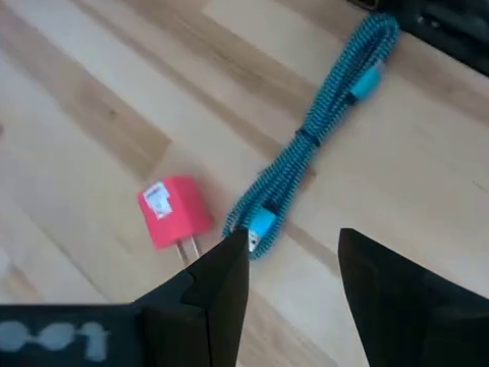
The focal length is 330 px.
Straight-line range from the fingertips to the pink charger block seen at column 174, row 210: 5 in.
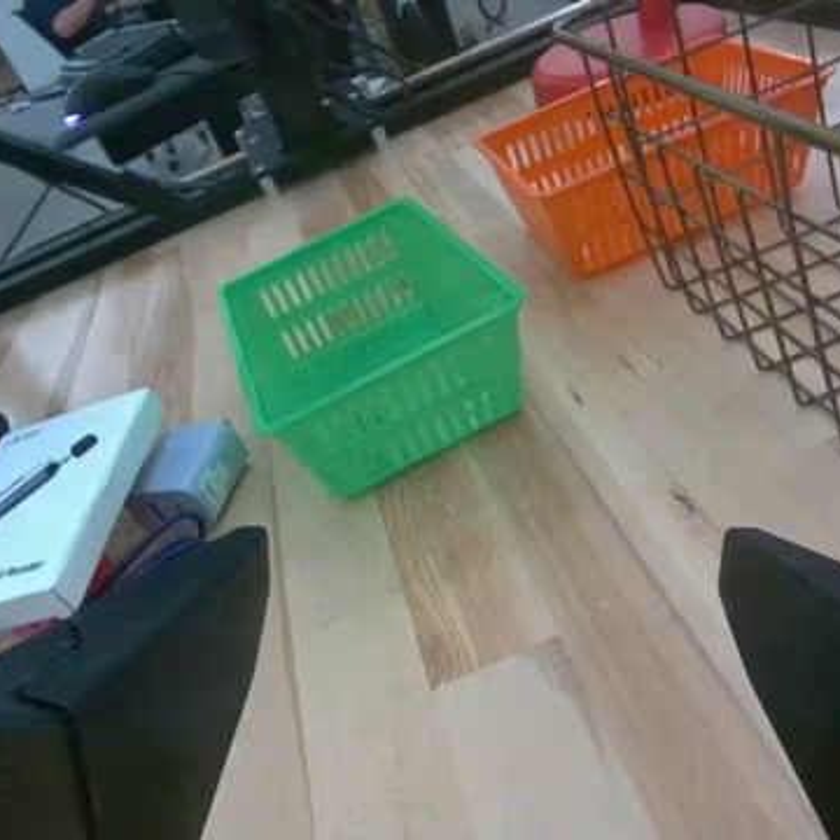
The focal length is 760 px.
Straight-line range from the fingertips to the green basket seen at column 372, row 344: 12 in.
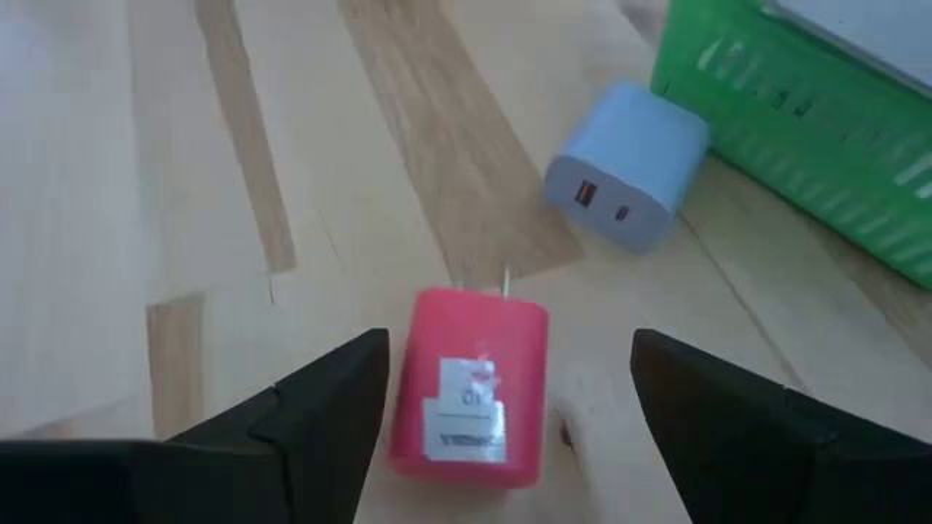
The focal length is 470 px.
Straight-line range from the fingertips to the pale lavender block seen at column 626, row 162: 3 in.
